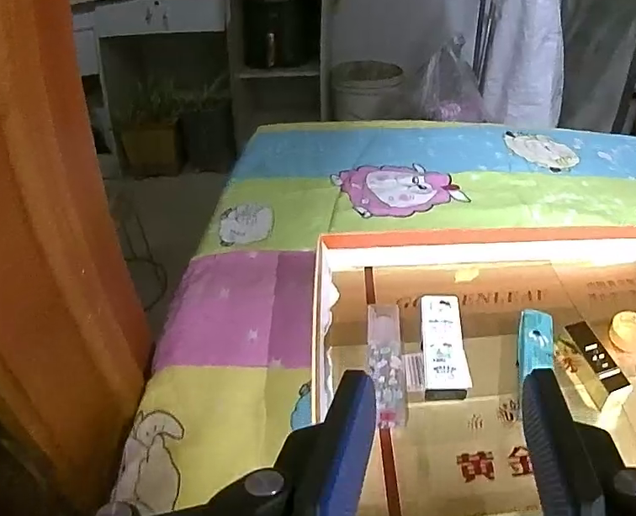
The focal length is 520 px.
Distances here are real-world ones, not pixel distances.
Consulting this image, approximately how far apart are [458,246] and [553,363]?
122 mm

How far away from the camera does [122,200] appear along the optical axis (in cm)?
136.0

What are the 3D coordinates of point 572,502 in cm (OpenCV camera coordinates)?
(3.8, 4.0, 6.8)

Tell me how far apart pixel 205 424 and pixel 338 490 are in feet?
0.750

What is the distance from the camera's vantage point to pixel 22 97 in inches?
7.74

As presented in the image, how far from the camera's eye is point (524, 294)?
1.180 feet

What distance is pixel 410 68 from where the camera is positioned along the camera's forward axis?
2.096 m

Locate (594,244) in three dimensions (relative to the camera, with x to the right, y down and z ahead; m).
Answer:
(0.224, -0.011, 0.378)

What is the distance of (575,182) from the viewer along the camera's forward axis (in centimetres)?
50.2

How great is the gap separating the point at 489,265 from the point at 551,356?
0.114 m

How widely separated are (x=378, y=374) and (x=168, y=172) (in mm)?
1798

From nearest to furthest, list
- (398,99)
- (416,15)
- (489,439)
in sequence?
(489,439) < (398,99) < (416,15)

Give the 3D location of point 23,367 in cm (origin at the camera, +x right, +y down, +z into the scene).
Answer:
(-14.5, 5.1, 21.7)

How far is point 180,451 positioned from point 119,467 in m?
0.050

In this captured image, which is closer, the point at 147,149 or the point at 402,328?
the point at 402,328

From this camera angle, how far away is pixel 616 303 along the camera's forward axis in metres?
0.339

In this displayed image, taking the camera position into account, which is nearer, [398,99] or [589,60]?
[589,60]

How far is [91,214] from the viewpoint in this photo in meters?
0.271

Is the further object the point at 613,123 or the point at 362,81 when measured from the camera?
the point at 362,81

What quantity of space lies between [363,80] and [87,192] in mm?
1834

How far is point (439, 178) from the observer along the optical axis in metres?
0.514

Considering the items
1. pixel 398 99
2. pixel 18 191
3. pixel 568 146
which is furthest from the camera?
pixel 398 99

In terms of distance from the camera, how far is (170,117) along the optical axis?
1.856 meters
